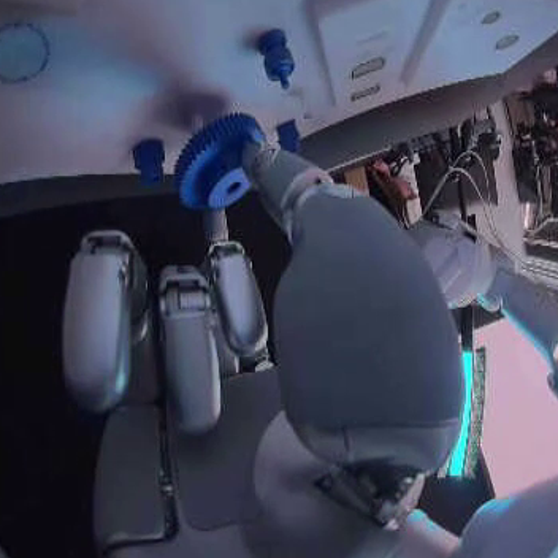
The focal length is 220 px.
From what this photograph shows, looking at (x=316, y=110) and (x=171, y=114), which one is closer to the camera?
(x=171, y=114)

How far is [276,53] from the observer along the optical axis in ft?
0.234

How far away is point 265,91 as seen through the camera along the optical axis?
0.114m

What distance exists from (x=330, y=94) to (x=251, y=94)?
70mm

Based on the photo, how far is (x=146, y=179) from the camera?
11.6cm

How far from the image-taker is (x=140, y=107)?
0.265 feet

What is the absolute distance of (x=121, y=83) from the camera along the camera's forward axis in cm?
6.0

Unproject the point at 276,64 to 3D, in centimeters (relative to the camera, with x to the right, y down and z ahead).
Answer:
(-0.1, -7.3, 7.3)

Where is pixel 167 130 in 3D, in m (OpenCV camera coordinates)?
(-0.073, -0.075, 0.113)

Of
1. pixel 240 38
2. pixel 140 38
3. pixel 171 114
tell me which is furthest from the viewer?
pixel 171 114

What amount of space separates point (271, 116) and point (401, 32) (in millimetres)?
109

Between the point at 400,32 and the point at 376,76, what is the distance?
0.156ft

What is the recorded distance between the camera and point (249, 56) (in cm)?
7.9

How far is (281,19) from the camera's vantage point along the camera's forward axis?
62mm

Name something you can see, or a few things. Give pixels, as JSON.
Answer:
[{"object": "blue gear", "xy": [217, 164]}]

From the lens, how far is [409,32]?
0.075 meters

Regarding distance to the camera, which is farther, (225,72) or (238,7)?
(225,72)

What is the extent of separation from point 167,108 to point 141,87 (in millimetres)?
24
